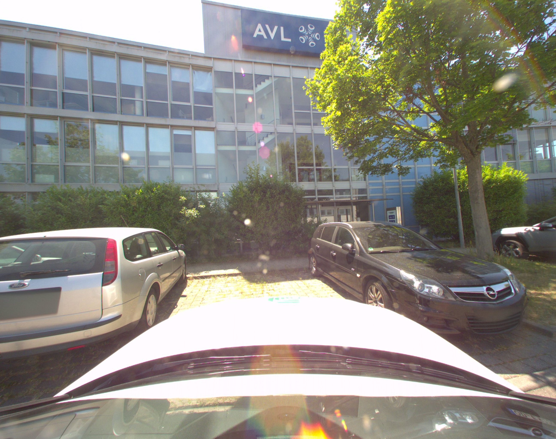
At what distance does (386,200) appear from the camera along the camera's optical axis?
45.8 ft

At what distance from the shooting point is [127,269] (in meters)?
2.50

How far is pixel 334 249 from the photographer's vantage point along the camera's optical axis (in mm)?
4417

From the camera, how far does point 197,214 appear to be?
7.32 m

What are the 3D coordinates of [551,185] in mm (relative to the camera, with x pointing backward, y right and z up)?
(-14302, 18509, 2218)

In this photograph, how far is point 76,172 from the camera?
1041cm

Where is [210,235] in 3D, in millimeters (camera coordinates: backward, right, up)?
(-7610, -2605, -614)

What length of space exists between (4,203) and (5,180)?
4101mm

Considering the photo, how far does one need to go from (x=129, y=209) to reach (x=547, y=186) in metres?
24.6

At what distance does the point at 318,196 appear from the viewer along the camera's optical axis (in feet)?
43.5

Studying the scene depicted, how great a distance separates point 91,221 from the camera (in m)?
7.59

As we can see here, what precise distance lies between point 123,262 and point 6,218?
869cm

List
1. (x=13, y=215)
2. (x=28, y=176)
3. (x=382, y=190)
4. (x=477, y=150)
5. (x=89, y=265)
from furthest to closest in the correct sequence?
(x=382, y=190)
(x=28, y=176)
(x=13, y=215)
(x=477, y=150)
(x=89, y=265)

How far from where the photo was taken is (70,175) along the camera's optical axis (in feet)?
33.6

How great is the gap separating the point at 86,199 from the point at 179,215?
3442mm

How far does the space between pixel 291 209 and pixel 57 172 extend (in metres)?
11.4

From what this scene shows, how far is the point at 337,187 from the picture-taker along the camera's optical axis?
13.5m

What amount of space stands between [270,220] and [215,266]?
105 inches

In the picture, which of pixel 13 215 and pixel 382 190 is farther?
pixel 382 190

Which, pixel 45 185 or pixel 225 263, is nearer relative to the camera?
pixel 225 263

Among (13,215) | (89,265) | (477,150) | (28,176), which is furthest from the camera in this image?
(28,176)

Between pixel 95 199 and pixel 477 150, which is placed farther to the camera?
pixel 95 199

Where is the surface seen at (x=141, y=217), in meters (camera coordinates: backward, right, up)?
(-7.34, -4.95, 0.04)
